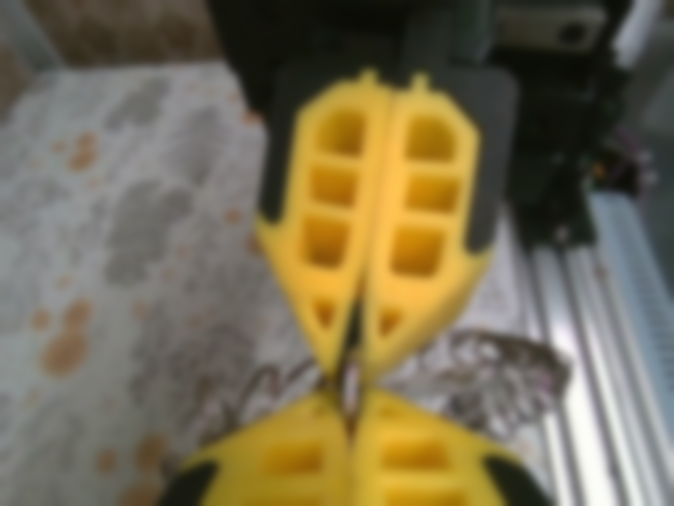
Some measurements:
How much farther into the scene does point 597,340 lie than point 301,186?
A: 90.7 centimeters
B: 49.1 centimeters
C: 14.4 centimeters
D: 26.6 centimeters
D

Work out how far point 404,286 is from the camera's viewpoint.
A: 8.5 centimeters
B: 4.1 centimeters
A

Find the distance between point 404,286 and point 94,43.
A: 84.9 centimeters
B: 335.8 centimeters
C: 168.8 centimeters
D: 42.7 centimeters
A

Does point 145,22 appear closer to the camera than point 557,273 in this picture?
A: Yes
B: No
B

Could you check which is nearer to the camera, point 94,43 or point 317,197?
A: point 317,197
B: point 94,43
A

